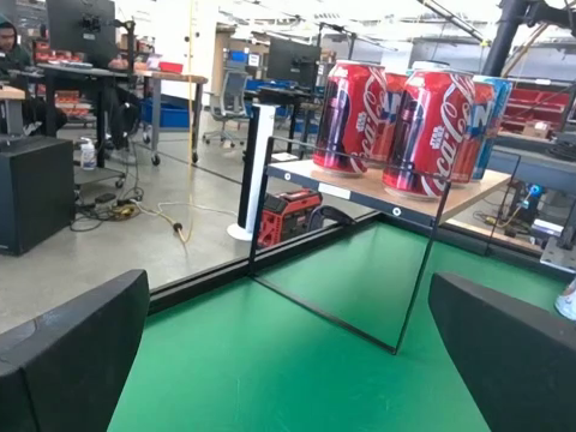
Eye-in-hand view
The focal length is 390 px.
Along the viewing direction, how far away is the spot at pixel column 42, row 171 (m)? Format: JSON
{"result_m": 1.93}
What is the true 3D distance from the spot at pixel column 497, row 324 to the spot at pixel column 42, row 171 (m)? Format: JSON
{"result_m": 2.29}
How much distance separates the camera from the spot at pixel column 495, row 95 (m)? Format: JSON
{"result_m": 0.40}
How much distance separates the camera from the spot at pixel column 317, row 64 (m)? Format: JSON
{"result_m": 3.57}
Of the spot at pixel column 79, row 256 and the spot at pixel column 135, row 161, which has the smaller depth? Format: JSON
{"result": "spot at pixel column 79, row 256"}
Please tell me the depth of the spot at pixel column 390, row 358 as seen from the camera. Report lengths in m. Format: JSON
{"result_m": 0.38}
